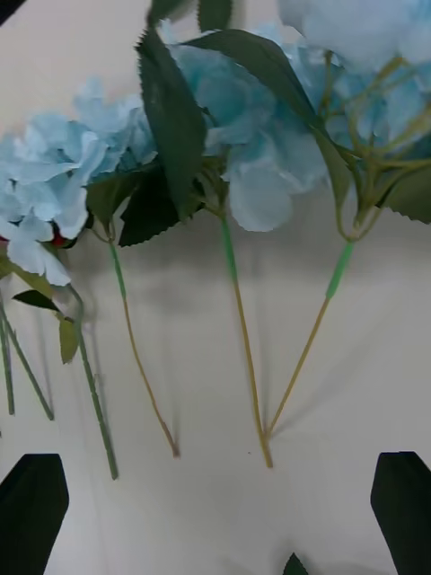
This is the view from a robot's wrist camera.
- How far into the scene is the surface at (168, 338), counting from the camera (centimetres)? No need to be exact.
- 32 cm
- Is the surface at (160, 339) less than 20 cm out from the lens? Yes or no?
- no
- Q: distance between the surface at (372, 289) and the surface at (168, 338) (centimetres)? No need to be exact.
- 18 cm
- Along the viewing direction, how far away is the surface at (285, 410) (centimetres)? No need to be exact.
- 27 cm
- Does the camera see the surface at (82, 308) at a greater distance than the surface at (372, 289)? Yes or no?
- yes
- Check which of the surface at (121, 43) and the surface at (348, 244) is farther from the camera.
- the surface at (121, 43)
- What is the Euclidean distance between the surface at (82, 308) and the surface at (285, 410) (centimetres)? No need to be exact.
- 23 cm
